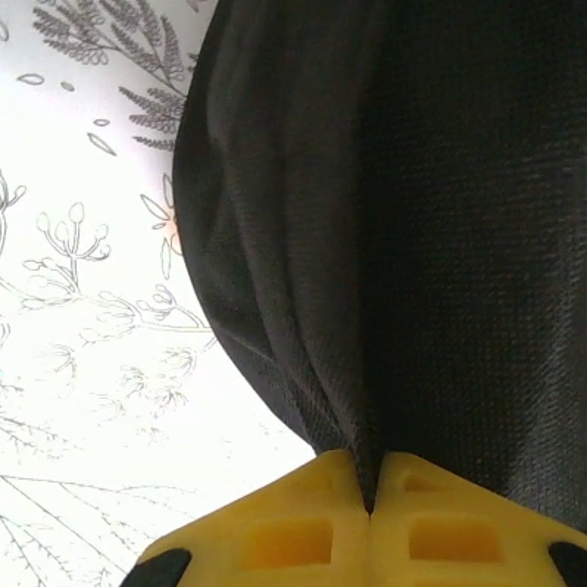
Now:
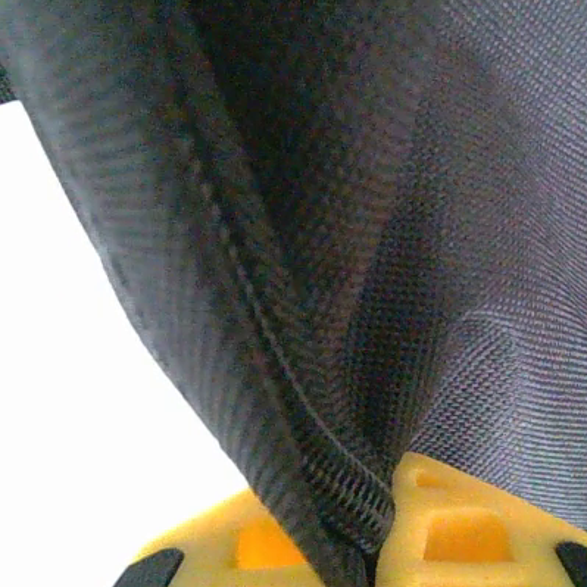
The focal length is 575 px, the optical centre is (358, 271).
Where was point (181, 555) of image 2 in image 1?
on the gripper
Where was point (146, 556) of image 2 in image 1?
on the gripper
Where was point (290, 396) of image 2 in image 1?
moved
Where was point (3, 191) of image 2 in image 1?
[233, 456]
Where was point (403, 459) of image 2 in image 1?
on the gripper
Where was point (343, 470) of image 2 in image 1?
on the gripper
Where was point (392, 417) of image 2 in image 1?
moved
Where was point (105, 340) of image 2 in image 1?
hidden
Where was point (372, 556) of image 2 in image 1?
on the gripper
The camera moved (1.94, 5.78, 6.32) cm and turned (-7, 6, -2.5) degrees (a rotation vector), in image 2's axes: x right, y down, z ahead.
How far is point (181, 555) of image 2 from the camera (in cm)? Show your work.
Same point in image 1: it moves with the camera, so can't triangulate
Depth ≈ 6.3 cm
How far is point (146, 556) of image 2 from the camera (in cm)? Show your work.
Same point in image 1: it moves with the camera, so can't triangulate
Depth ≈ 6.2 cm
